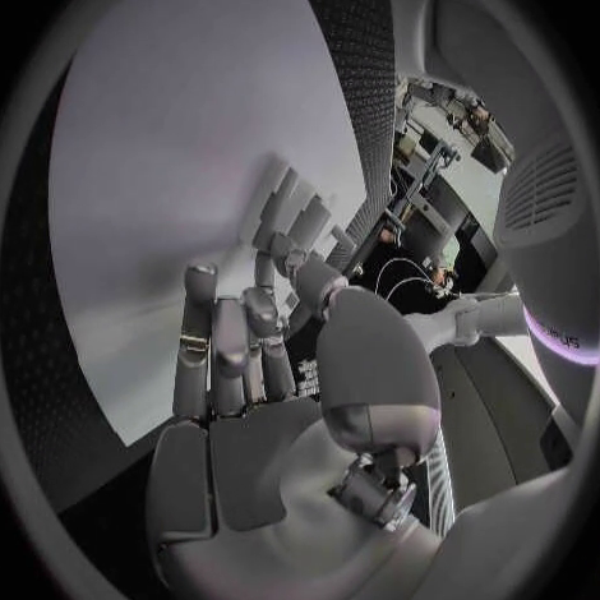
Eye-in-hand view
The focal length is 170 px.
From the surface at (194, 153) to the board at pixel (161, 161) it is 16 millimetres.
The board at pixel (161, 161) appears at a camera distance of 48 millimetres.
The surface at (258, 139) appears at a camera distance of 79 millimetres.
